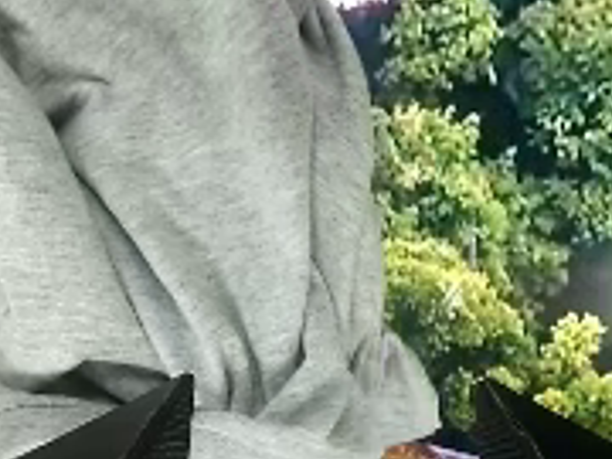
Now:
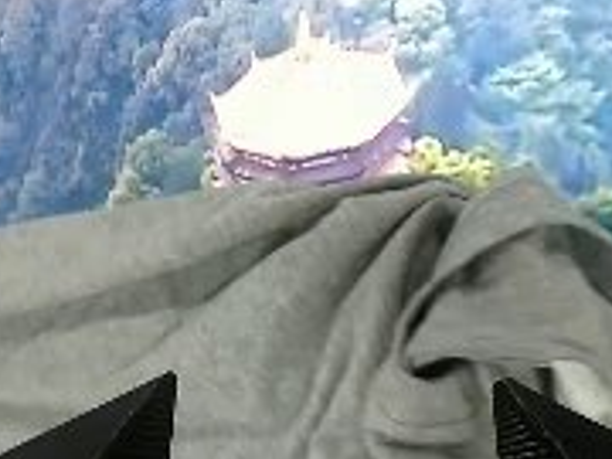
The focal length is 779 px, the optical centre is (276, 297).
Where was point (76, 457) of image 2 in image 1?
on the gripper
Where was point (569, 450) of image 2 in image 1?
on the gripper
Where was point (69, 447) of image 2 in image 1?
on the gripper
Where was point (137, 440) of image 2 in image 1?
on the gripper
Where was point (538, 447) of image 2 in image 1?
on the gripper
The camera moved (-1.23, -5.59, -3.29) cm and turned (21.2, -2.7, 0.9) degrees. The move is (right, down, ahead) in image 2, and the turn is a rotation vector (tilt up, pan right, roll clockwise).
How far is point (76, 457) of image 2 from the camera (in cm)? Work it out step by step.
Same point in image 1: it moves with the camera, so can't triangulate
Depth ≈ 13.0 cm
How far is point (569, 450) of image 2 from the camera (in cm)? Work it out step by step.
Same point in image 1: it moves with the camera, so can't triangulate
Depth ≈ 13.7 cm
